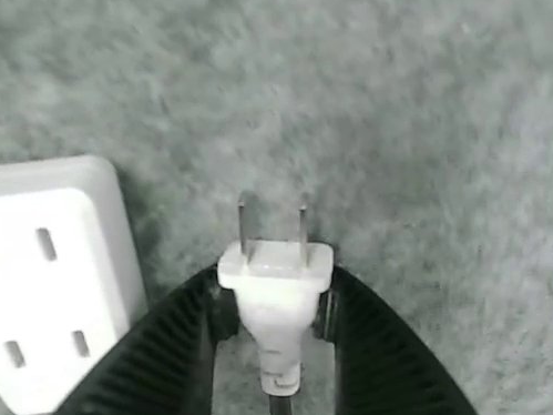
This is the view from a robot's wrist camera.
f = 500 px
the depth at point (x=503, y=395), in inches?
The camera is 6.0 inches from point (x=503, y=395).
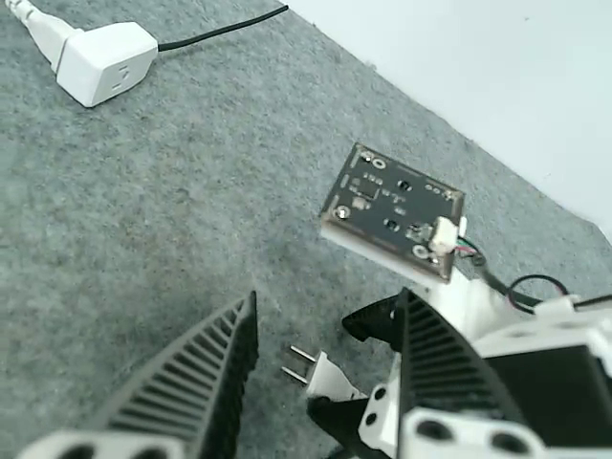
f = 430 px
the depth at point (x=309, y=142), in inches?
The camera is 11.0 inches from point (x=309, y=142).
